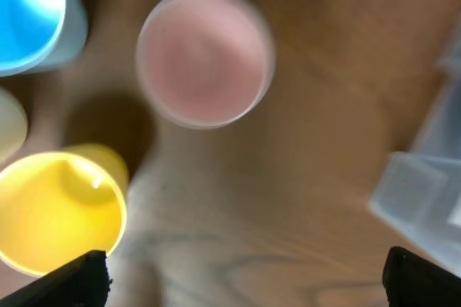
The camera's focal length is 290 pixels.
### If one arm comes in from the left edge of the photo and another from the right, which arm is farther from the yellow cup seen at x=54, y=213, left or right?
Right

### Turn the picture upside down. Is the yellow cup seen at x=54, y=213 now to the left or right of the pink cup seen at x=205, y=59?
Right

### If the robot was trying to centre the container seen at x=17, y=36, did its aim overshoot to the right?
Yes

